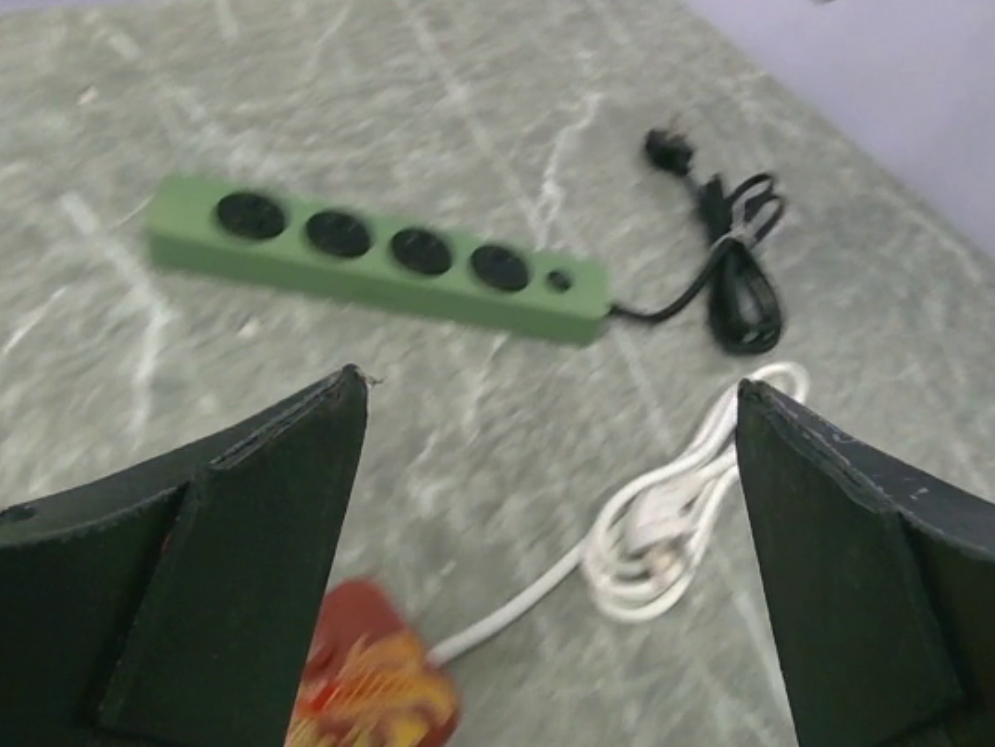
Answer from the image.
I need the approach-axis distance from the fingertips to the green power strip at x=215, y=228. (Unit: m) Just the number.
0.180

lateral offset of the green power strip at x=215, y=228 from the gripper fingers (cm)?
left by 18.1

